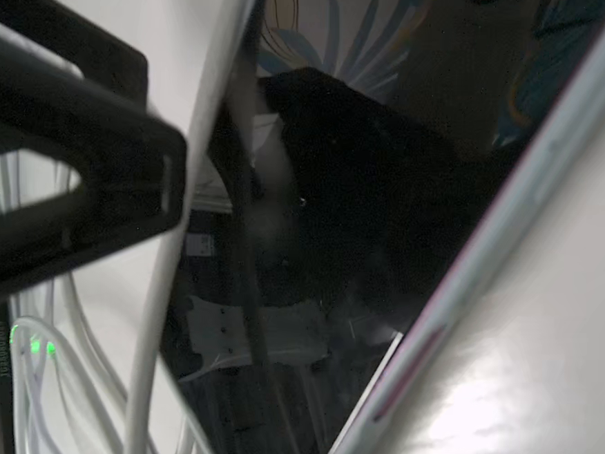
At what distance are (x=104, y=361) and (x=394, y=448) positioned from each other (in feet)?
0.482

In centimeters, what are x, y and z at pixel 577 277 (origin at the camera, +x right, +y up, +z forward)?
(3.9, -0.7, 6.5)

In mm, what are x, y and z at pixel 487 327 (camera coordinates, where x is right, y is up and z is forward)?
(31, -16, 76)

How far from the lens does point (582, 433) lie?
64mm

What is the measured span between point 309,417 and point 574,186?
0.209 ft

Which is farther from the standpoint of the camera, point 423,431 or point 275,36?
point 275,36

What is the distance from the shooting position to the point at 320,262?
0.096m

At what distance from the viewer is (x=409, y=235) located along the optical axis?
0.083 metres

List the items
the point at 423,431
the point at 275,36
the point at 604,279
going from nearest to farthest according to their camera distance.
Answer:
the point at 604,279 → the point at 423,431 → the point at 275,36

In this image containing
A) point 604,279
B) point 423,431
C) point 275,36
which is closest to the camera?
point 604,279

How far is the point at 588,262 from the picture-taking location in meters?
0.064

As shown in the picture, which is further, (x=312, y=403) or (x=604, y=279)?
(x=312, y=403)

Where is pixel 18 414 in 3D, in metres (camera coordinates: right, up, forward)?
(-0.167, -0.103, 0.266)

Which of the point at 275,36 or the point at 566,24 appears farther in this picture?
the point at 275,36

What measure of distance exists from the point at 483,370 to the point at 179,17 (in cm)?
13.5

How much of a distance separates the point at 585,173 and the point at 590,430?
0.034 meters

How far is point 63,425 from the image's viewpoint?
222 mm

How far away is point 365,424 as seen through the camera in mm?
88

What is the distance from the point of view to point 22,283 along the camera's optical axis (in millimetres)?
72

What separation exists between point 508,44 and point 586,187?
0.022 m

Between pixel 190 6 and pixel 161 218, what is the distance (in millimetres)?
89

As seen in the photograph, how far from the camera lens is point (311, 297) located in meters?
0.097

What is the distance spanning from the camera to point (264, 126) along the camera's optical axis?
0.356 feet
